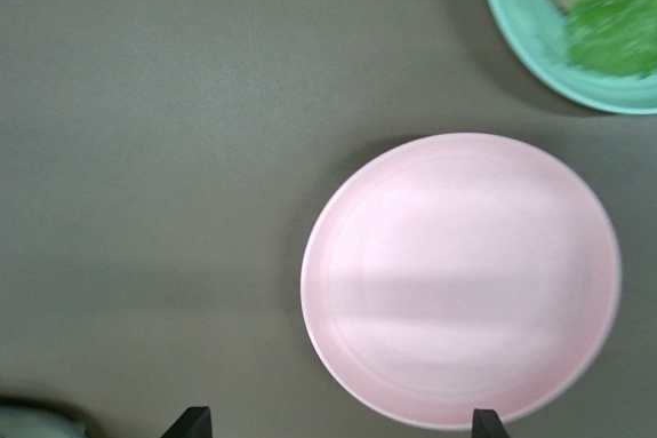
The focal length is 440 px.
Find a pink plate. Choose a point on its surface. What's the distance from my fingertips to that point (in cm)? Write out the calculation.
Where the fingertips would meet: pixel (341, 435), depth ≈ 16.4 cm
Pink plate: pixel (461, 279), depth ≈ 30.4 cm
Ahead = object depth − fingertip depth = 30.4 − 16.4 = 14.0 cm
Right of the fingertips ≈ 7.3 cm
Down from the fingertips ≈ -5.4 cm
Straight-line distance = √(ahead² + right² + down²) = √(14.0² + 7.3² + (-5.4)²) = 16.7 cm
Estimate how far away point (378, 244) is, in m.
0.296
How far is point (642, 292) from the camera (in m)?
0.310
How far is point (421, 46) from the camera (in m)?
0.264
